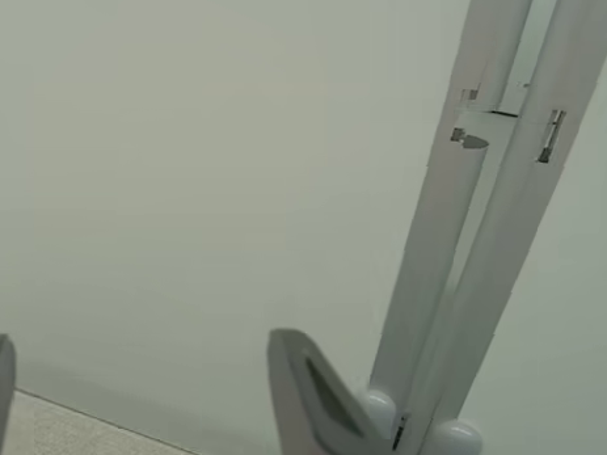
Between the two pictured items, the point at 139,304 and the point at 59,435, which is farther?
the point at 139,304

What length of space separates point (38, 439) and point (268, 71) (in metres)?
0.316

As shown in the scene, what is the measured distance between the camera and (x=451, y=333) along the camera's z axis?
21.82 inches

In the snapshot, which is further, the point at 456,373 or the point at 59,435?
the point at 456,373

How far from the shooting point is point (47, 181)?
1.964ft

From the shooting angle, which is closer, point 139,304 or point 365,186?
point 365,186

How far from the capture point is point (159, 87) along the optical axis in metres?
0.533

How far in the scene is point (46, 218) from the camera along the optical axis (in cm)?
61.6

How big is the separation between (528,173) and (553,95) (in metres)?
0.052

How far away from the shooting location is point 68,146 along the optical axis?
576 mm

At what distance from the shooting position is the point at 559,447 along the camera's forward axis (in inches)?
22.27

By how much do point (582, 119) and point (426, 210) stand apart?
0.110m

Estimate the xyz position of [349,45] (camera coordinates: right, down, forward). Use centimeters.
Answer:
(2.9, -12.4, 48.9)

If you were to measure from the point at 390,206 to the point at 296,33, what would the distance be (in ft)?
0.474

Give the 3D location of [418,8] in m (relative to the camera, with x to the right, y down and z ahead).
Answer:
(0.070, -0.139, 0.470)

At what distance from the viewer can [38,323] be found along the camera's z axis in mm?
678

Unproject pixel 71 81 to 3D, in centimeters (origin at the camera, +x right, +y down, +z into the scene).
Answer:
(-19.7, -12.8, 55.0)

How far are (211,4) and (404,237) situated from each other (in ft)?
0.743

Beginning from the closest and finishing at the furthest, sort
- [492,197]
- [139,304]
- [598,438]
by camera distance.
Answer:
1. [492,197]
2. [598,438]
3. [139,304]

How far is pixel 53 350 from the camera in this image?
691 millimetres

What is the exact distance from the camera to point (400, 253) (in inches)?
21.30

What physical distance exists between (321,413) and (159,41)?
473 mm

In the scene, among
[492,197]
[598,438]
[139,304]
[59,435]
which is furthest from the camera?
[139,304]
